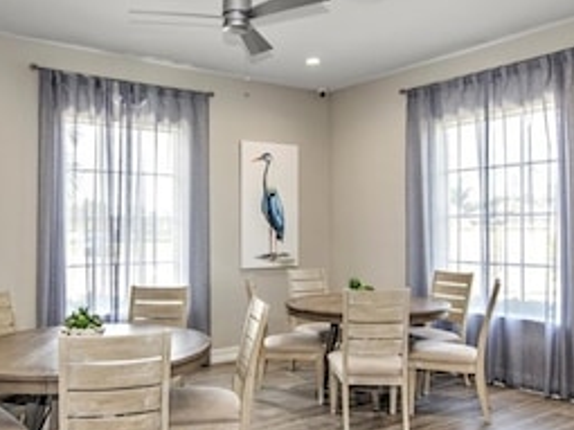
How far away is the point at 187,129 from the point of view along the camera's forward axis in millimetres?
5468

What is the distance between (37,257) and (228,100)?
2433mm

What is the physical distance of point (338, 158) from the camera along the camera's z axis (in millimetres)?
6561

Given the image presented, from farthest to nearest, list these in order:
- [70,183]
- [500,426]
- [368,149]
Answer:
[368,149] → [70,183] → [500,426]

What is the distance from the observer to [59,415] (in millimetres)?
2085

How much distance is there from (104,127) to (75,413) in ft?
10.9

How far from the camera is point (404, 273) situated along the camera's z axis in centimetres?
586

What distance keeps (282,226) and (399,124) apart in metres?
1.55

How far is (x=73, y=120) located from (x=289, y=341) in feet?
8.39

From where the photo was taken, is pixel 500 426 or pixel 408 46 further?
pixel 408 46

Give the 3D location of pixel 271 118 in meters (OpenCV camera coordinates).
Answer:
(-0.20, -1.01, 6.17)

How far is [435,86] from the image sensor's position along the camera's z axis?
5567 mm

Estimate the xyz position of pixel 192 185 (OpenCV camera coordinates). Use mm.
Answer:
(-921, -273, 5460)

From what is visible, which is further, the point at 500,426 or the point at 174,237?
the point at 174,237

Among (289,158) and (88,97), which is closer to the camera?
(88,97)

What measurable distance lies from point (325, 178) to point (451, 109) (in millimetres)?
1669

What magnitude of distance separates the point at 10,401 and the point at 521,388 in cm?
392

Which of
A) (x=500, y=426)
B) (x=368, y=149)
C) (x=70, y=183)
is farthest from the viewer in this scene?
(x=368, y=149)

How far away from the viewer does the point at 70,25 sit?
14.3ft

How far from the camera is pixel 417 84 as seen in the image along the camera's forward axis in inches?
228

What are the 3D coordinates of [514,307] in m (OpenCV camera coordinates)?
(1.85, 0.77, 5.05)

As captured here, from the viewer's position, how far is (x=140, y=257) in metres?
5.13

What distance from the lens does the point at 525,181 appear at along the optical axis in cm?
499
